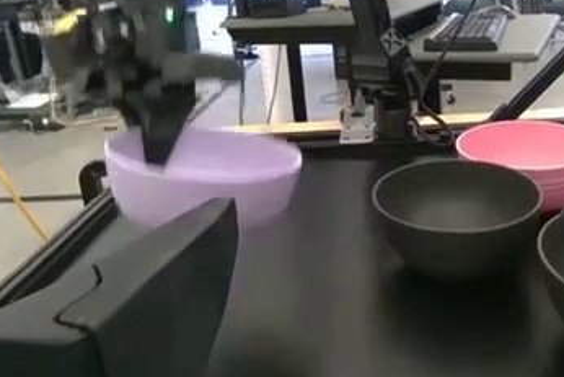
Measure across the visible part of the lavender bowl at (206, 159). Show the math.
Actual size ≈ 13.2 cm
Opposite edges: (107, 176), (295, 179)
Apparent size = √((295 - 107)² + (179 - 176)²) = 188 px
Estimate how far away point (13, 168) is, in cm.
319.5
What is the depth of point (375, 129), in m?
0.799
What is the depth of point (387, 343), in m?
0.406
